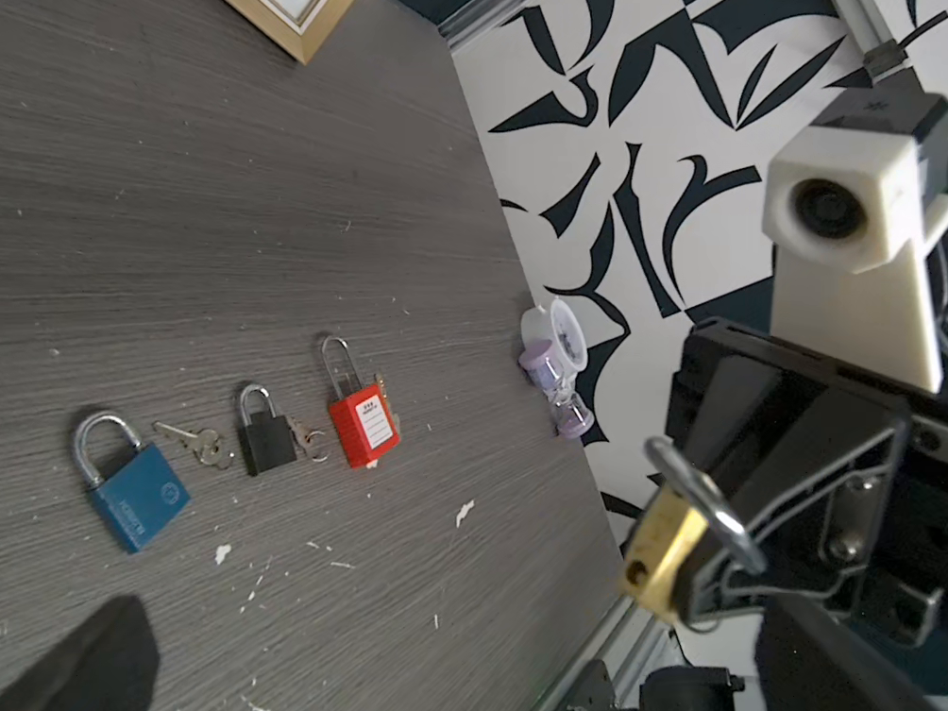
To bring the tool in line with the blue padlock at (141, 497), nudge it left.
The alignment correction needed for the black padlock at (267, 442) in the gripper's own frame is 11 cm to the left and 17 cm down.
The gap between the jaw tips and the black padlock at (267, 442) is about 31 cm.
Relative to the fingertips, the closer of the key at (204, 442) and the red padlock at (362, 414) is the key.
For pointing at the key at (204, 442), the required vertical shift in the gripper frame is down.
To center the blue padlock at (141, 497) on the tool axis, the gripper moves 15 cm to the left and 14 cm down.
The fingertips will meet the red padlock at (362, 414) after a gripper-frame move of 6 cm to the left, 19 cm down and 30 cm forward.
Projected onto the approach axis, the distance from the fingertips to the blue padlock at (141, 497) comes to 17 cm.
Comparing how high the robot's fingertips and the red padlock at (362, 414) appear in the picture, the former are lower.
